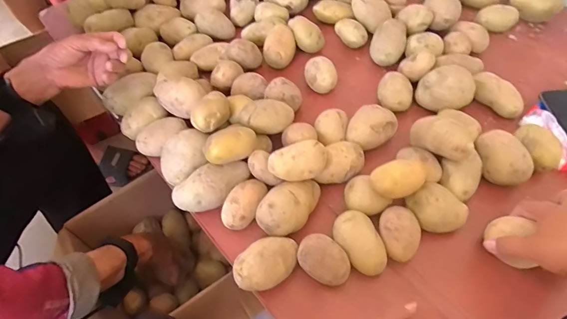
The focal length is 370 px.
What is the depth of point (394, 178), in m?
0.432
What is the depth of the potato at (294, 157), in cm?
47.5
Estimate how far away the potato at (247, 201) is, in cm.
48.6
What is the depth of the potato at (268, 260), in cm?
44.1
